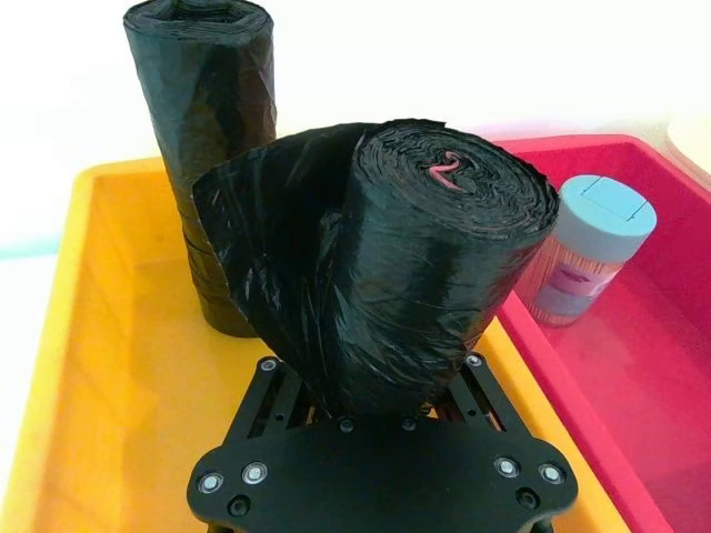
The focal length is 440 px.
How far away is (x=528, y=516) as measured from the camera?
0.313 feet

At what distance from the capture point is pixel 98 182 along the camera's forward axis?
232mm

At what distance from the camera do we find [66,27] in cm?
20.3

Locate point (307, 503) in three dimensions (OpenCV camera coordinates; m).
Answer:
(-0.010, 0.052, 0.095)

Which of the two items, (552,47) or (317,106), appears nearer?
(317,106)

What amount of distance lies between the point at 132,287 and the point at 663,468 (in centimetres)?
31.0

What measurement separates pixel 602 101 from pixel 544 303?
0.187m

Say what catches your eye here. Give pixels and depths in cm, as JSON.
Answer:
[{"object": "slimmer roll", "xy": [206, 134], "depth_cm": 15.8}]

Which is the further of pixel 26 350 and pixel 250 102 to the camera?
pixel 26 350

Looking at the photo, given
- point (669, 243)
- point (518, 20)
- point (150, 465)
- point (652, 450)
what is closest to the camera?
point (150, 465)

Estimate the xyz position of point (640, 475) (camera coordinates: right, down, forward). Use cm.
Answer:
(14.2, 10.4, 21.5)

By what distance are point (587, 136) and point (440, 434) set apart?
0.284m

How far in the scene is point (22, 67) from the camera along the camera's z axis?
210mm

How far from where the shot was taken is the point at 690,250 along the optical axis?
28.2cm

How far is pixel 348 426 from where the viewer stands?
11.4 centimetres

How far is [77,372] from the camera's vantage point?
0.550 feet

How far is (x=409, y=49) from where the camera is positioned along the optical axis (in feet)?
0.831

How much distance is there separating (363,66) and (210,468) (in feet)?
0.737
